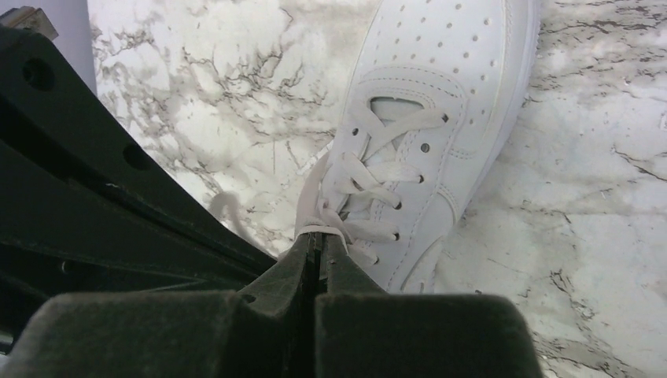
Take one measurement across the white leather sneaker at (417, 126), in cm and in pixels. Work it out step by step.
Real span ≈ 7.7 cm
Edge pixels: (348, 97), (494, 159)
Apparent span = sqrt((494 - 348)^2 + (159 - 97)^2) = 159 px
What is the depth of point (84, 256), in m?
0.095
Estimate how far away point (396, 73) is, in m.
0.151
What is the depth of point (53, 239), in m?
0.089
